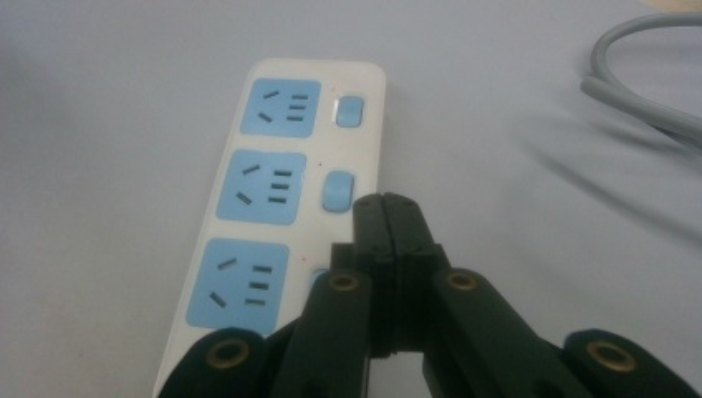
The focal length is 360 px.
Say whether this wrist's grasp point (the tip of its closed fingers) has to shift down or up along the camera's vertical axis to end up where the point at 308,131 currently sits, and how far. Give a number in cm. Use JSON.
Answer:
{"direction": "up", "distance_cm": 3.7}

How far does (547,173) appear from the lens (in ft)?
0.60

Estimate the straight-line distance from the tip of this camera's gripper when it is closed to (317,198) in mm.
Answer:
46

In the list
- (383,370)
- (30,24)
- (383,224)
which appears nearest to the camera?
(383,224)

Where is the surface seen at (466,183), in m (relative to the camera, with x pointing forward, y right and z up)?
(0.183, 0.059, 0.008)

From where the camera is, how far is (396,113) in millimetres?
204

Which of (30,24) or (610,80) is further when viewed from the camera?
(30,24)

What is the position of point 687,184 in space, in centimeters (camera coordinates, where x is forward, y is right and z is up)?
(17.7, 16.7, 0.7)

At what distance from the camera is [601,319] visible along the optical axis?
6.04 inches

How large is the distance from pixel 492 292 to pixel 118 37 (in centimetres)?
28.3

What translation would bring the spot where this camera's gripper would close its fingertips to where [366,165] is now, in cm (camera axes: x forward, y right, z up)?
(4.5, -0.2, 2.1)

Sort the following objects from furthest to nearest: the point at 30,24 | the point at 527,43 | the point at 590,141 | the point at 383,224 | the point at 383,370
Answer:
1. the point at 30,24
2. the point at 527,43
3. the point at 590,141
4. the point at 383,370
5. the point at 383,224

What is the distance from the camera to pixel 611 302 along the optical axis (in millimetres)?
156

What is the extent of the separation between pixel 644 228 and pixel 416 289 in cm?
15.3

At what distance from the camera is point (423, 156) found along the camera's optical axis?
7.52 inches

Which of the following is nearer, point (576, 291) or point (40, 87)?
point (576, 291)

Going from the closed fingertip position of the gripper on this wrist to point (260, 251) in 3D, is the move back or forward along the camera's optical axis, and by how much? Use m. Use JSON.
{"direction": "forward", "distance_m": 0.030}

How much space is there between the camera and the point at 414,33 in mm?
229

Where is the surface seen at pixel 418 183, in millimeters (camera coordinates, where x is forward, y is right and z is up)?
(185, 35, 8)

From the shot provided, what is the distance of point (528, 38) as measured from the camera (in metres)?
0.22

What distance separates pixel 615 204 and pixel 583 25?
124mm

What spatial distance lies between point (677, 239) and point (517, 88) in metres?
0.11

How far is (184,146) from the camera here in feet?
0.66

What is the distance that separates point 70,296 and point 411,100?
0.20 metres

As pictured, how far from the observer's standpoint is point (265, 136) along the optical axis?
6.54 inches

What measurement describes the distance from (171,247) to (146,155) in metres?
0.06

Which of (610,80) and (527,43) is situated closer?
(610,80)
